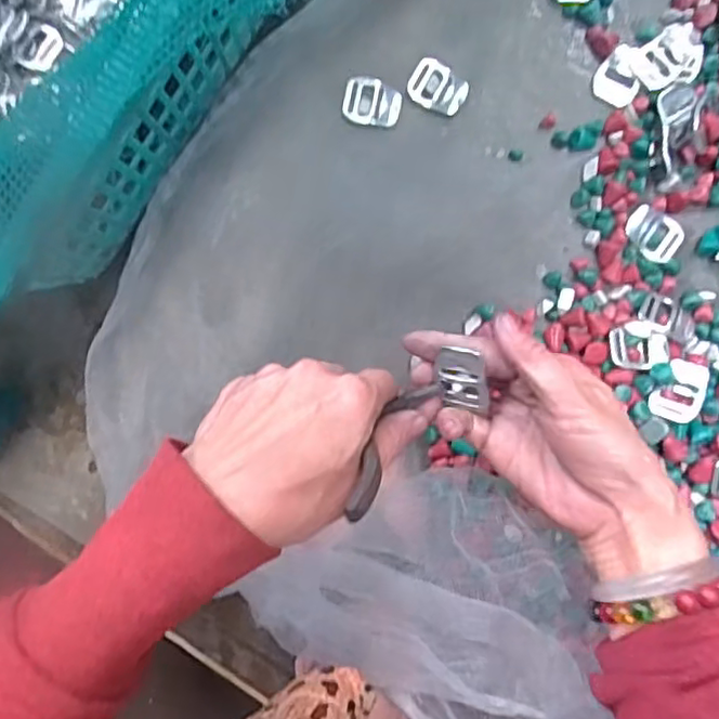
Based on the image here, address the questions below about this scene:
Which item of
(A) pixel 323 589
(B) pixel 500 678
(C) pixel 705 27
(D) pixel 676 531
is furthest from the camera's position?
(C) pixel 705 27

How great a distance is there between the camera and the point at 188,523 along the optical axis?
0.252 meters

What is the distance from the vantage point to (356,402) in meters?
0.289

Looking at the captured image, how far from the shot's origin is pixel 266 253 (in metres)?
0.467

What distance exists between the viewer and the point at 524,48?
1.531 feet

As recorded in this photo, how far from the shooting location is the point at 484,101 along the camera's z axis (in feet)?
1.534

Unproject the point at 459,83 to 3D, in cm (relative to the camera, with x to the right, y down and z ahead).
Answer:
(6.9, -18.9, 46.6)

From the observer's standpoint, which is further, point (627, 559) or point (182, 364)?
point (182, 364)

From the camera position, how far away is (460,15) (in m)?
0.464

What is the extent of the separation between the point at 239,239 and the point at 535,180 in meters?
0.205

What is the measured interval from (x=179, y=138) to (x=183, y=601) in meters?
0.297

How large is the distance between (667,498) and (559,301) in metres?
0.178

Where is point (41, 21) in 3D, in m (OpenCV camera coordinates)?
(-0.200, -0.213, 0.428)

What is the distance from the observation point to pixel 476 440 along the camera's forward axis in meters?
0.362

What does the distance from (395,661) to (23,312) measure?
33.7 cm

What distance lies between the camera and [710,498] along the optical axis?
1.463 ft

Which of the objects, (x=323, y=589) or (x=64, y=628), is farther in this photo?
(x=323, y=589)

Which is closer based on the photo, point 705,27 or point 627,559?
point 627,559

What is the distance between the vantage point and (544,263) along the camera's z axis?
463mm

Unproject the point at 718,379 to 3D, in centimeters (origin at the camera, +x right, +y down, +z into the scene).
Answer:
(23.6, 1.3, 44.8)

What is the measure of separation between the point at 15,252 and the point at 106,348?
156mm

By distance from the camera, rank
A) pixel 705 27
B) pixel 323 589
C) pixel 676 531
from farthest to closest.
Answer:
1. pixel 705 27
2. pixel 323 589
3. pixel 676 531

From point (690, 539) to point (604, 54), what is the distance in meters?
0.324
